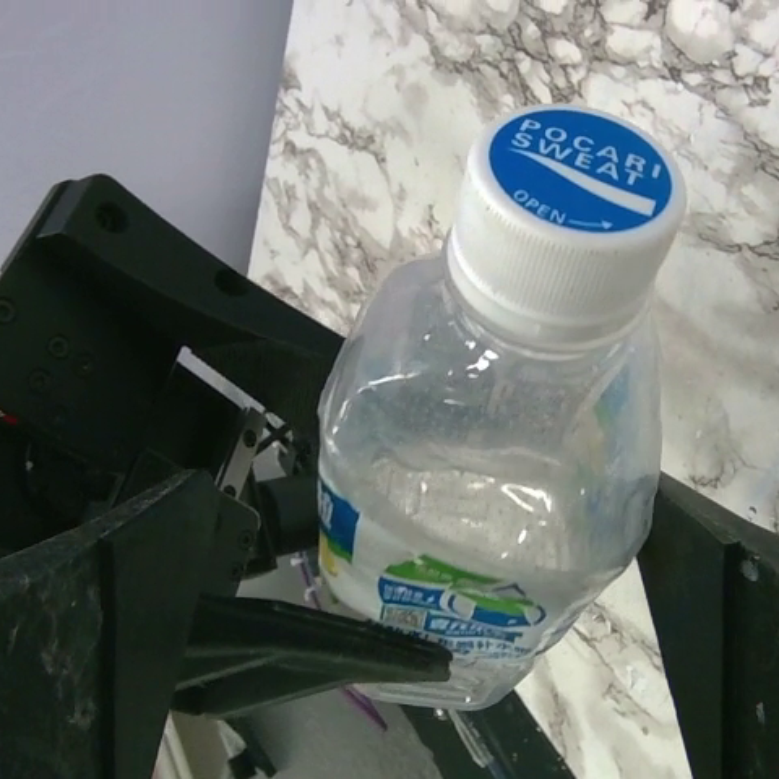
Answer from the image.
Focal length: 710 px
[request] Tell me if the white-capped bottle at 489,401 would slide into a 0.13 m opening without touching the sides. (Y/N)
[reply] Y.
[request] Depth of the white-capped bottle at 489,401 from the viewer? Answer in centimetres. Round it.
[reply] Roughly 11 cm.
